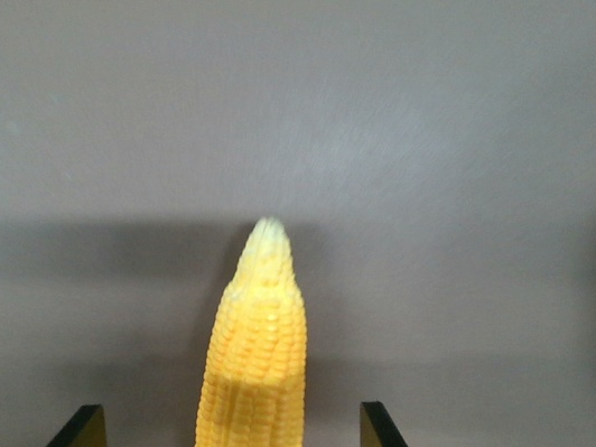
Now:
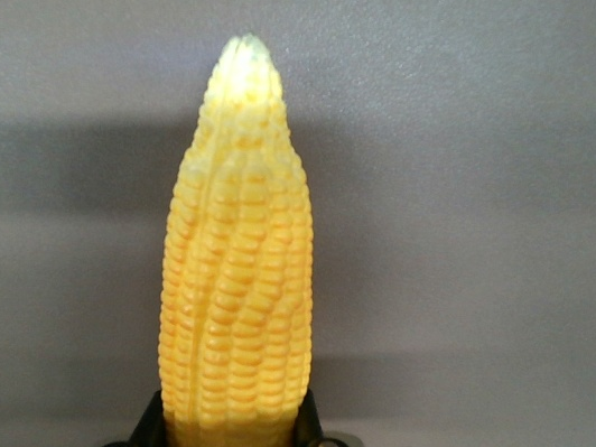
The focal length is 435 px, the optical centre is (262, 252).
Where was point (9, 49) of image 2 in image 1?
[93, 217]
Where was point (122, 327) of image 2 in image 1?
[156, 417]
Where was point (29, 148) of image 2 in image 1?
[99, 282]
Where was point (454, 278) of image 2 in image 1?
[409, 380]
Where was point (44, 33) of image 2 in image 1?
[118, 207]
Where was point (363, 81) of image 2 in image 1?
[337, 241]
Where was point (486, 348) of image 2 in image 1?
[438, 435]
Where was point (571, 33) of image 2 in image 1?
[474, 214]
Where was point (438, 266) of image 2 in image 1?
[396, 370]
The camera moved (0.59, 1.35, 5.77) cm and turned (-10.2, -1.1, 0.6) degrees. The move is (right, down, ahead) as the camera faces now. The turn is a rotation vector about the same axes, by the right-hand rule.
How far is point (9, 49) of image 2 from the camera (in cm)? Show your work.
In image 1: (93, 217)
Lens distortion: small
With the camera's turn undone = (93, 217) rotated by (10.2, 1.1, -0.6) degrees = (97, 139)
Parallax in y = 139 - 49 = 90 px
Pixels from centre = 139 - 252 = -113 px
Depth = (focal length * move down - pixels from centre * move ahead) / parallax = (435 * 1.35 - (-113) * 5.77) / 90 = (587.25 - (-652.01)) / 90 = 1239.26 / 90 = 13.8 cm
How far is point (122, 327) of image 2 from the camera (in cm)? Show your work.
In image 1: (156, 417)
Lens distortion: small
With the camera's turn undone = (156, 417) rotated by (10.2, 1.1, -0.6) degrees = (171, 334)
Parallax in x = 171 - 122 = 49 px
Pixels from centre = 171 - 262 = -91 px
Depth = (focal length * move right - pixels from centre * move ahead) / parallax = (435 * 0.59 - (-91) * 5.77) / 49 = (256.65 - (-525.07)) / 49 = 781.72 / 49 = 16.0 cm
